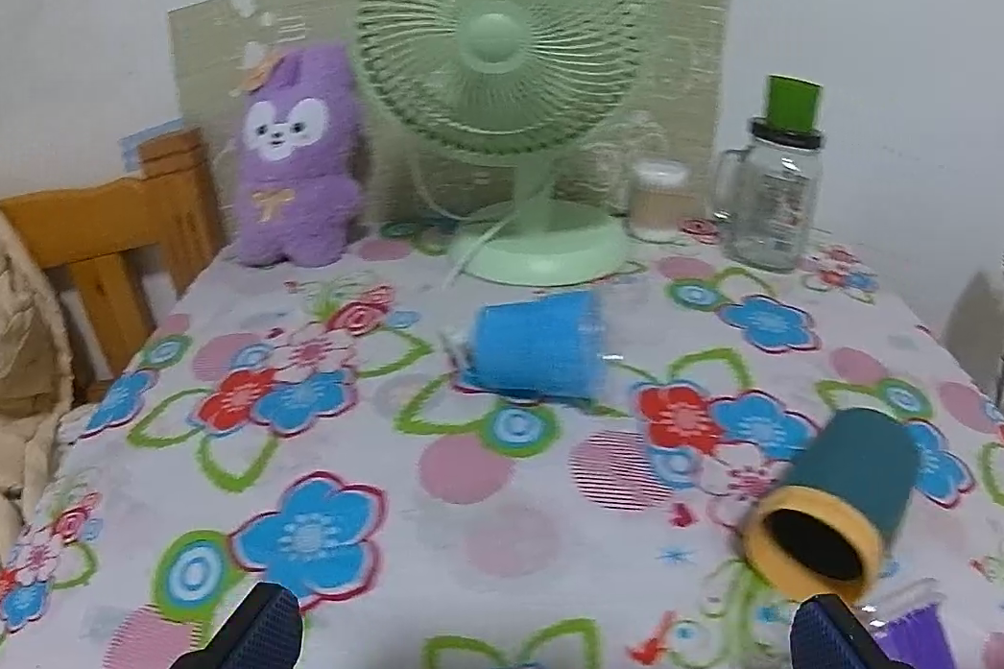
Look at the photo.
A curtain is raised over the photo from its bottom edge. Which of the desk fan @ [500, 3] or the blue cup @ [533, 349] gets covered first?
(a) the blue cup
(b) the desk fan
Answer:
a
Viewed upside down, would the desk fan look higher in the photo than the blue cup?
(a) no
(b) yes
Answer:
a
